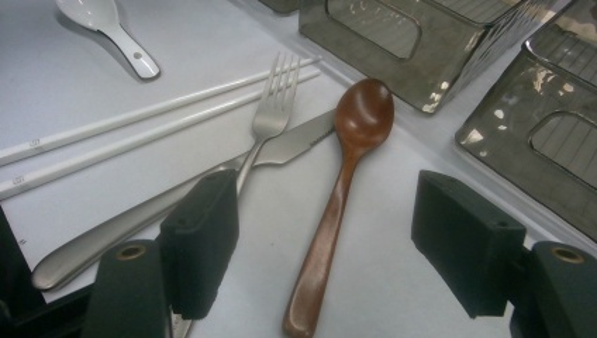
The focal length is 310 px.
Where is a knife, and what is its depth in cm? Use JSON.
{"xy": [69, 259], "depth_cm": 15.0}
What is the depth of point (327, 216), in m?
0.173
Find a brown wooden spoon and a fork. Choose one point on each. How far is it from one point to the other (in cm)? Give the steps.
Brown wooden spoon: at (363, 123), depth ~ 20.6 cm
Fork: at (275, 109), depth ~ 22.1 cm
Offset across the image ~ 6.2 cm
Depth offset = 22.1 - 20.6 = 1.5 cm
Distance = sqrt(offset across the image**2 + depth offset**2) = sqrt(6.2**2 + 1.5**2) = 6.4 cm
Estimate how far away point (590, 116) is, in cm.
15.3
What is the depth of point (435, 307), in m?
0.158
